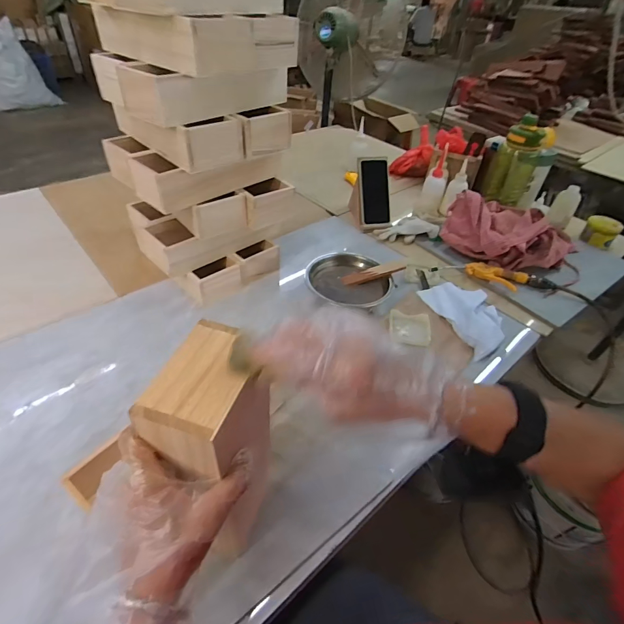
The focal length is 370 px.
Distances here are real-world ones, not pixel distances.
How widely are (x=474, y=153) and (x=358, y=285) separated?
0.696 m

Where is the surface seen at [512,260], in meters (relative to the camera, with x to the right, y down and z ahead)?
(0.480, -0.123, 0.892)

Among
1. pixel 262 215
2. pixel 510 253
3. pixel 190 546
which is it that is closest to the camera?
pixel 190 546

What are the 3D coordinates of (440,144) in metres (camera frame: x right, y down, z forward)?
(0.411, -0.533, 1.185)

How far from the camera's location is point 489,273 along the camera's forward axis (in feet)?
2.827

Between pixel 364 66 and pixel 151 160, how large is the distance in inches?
65.59

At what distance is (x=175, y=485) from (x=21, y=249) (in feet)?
3.117

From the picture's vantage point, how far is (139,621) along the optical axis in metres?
0.229

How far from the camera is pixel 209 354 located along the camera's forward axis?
29.1 cm

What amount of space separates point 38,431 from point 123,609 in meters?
0.402

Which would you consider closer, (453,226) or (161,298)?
(161,298)

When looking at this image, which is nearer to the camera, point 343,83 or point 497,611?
point 497,611

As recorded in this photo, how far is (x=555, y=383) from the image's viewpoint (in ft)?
5.360

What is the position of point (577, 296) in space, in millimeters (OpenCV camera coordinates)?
(584, -34, 819)

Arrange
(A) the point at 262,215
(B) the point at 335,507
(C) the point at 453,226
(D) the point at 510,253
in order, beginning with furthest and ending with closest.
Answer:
(C) the point at 453,226
(D) the point at 510,253
(A) the point at 262,215
(B) the point at 335,507

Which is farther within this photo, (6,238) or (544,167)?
(544,167)

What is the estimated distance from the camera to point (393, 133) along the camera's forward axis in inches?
93.65

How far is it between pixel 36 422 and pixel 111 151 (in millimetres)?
473

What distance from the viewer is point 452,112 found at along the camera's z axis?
2062 mm

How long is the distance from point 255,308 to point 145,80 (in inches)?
18.01

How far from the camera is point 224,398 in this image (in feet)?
0.870

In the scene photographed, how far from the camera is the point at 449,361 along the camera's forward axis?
70.3 cm

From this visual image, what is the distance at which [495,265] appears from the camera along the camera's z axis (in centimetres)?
89.6
